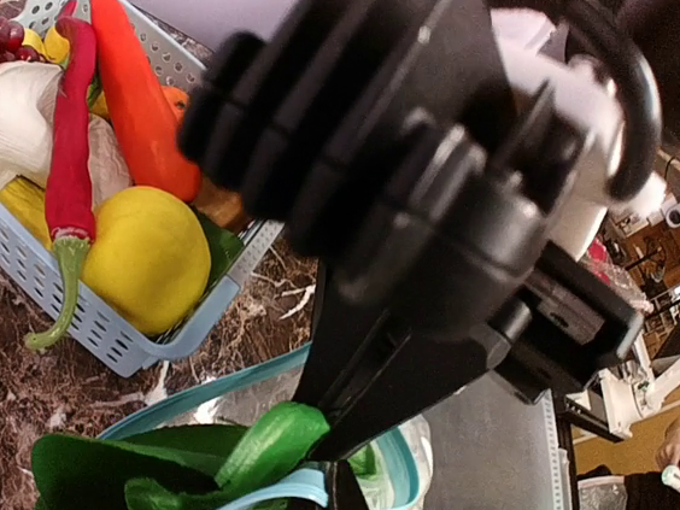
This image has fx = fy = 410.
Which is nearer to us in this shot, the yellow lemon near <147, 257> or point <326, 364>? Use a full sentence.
Of the yellow lemon near <147, 257> and point <326, 364>, the camera is closer to point <326, 364>.
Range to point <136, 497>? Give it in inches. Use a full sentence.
The distance between the lens and point <136, 497> is 3.0 in.
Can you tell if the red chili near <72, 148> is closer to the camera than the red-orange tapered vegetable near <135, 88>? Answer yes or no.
Yes.
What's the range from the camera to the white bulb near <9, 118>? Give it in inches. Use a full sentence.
Seen from the camera, the white bulb near <9, 118> lies at a depth of 6.1 in.
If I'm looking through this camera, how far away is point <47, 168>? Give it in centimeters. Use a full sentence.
From the lens, point <47, 168> is about 18.0 cm away.
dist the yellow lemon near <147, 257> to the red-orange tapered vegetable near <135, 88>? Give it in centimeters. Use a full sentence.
The direct distance between the yellow lemon near <147, 257> and the red-orange tapered vegetable near <135, 88> works out to 12.1 cm.
